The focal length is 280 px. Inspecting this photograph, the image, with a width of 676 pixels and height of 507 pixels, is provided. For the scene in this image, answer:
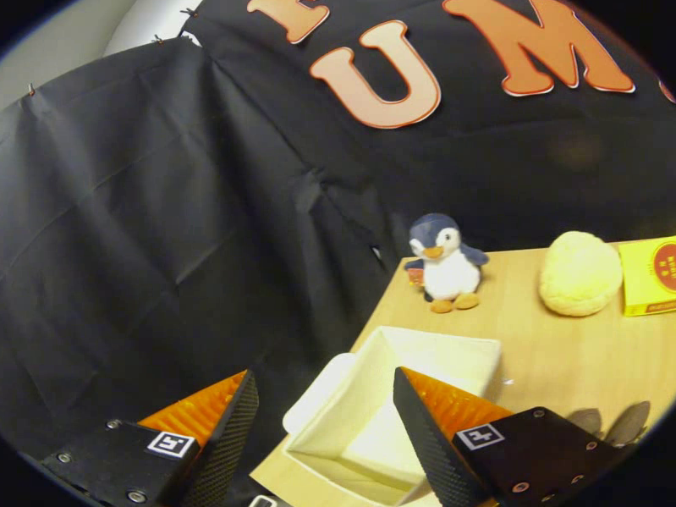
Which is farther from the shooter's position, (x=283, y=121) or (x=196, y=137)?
(x=283, y=121)

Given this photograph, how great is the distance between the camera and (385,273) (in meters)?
1.088

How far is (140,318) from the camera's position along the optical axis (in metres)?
0.595

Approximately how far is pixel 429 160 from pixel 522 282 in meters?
0.420

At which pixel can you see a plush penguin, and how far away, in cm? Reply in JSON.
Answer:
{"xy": [446, 262], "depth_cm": 52.4}

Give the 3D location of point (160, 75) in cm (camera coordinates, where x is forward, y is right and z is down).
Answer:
(63.1, -61.8, -74.1)

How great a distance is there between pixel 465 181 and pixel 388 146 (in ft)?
0.783

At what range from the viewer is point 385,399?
41.6 cm

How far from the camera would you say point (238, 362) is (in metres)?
0.753

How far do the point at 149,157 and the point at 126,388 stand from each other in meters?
0.783

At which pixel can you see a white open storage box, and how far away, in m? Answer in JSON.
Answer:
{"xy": [442, 349], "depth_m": 0.353}

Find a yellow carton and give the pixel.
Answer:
(666, 273)

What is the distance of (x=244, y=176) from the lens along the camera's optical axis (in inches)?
32.84

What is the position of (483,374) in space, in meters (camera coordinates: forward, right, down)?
(0.338, 0.221, 0.204)

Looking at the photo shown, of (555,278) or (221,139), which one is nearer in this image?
(555,278)

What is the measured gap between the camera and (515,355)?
1.263 ft

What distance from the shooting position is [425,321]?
584 mm

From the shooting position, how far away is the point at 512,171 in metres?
0.540

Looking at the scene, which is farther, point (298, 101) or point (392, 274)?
point (392, 274)

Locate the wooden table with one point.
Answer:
(560, 360)

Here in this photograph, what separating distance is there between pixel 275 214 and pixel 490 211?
25.84 inches
